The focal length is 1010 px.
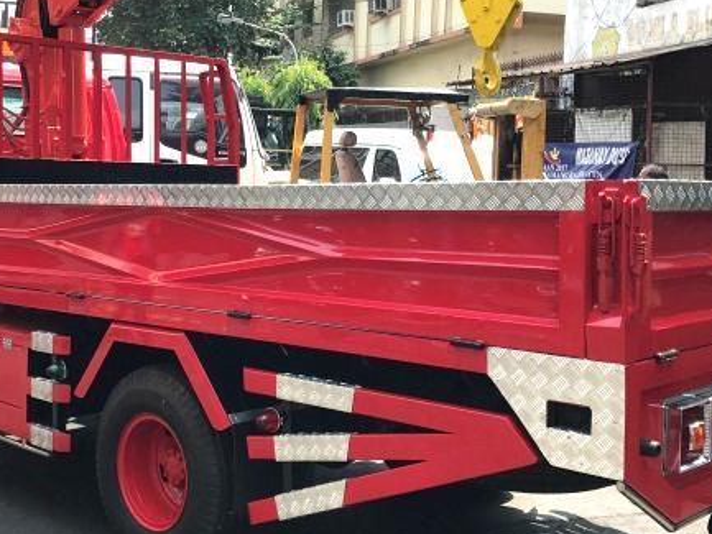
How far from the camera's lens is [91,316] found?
4416 millimetres

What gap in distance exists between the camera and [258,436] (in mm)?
3856

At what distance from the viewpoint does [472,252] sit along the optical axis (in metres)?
3.02

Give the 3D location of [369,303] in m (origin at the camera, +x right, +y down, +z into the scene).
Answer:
(0.04, 0.12, 3.29)

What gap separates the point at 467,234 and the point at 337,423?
3.55ft

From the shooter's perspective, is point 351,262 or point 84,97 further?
point 84,97

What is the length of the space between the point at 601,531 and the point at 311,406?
1.95m

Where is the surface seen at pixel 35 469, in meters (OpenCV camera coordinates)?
(-1.86, 1.17, 5.80)

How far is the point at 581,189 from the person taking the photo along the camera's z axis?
2.73m

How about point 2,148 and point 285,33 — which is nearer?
point 2,148

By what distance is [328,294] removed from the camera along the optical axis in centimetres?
342

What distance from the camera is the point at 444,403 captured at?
3.33 m

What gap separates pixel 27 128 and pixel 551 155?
8.94 m

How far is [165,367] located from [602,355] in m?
2.10

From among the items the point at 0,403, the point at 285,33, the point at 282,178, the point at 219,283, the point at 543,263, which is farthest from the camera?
the point at 285,33

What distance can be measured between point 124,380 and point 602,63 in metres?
10.1

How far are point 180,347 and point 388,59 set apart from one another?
2513 cm

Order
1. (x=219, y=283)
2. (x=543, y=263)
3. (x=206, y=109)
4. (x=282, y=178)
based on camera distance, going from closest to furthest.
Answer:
(x=543, y=263) → (x=219, y=283) → (x=206, y=109) → (x=282, y=178)

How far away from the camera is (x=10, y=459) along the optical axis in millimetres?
6003

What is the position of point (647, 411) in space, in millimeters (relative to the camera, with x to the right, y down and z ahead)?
(797, 395, 2804)

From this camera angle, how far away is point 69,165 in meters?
6.03

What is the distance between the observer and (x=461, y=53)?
23.9m
